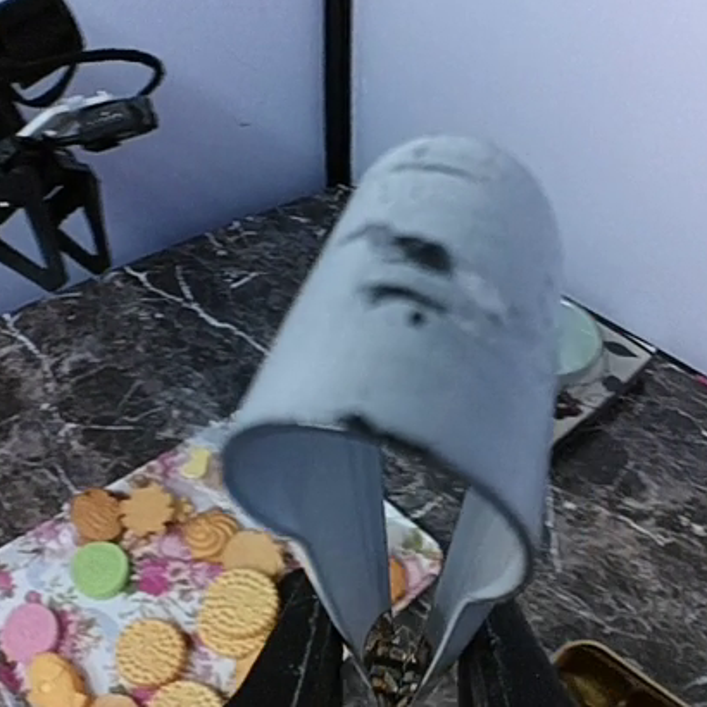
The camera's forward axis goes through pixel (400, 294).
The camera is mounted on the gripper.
Report the 3D vector pointing from the gripper's fingertips to the golden cookie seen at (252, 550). Axes: x right, y up, z forward. Units: inches.

(-3.8, -4.6, 10.4)

